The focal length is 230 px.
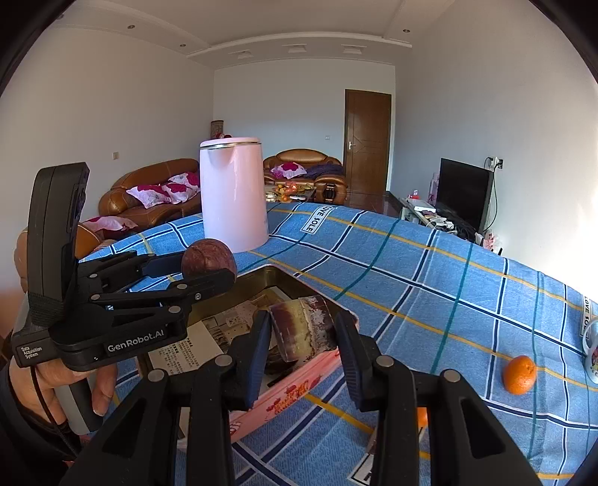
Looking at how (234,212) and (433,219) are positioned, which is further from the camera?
(433,219)

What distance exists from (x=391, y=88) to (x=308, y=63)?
162.3 centimetres

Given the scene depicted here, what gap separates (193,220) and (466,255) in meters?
0.582

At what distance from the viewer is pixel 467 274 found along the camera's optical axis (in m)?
0.305

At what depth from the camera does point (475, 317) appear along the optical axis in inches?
9.99

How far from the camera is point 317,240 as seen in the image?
449 millimetres

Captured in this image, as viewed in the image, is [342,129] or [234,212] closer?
[234,212]

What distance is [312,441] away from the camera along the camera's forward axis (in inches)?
5.51

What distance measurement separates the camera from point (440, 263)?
0.333 m

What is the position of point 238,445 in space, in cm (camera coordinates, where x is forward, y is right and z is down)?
(13.5, -5.1, 15.2)

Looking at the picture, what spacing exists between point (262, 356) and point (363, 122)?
452.5cm

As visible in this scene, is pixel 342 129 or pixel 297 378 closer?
pixel 297 378

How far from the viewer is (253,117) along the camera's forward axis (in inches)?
145.94

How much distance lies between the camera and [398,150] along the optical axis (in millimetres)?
3484

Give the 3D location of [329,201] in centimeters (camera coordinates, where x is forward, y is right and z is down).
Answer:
(326.4, 39.6, -81.2)

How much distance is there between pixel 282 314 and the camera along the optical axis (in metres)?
0.113

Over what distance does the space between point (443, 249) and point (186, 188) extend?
9.132 ft

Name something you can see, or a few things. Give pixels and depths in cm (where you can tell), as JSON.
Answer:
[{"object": "whole orange mandarin", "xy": [519, 374]}, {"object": "open pink rectangular box", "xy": [299, 381], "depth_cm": 16.5}]
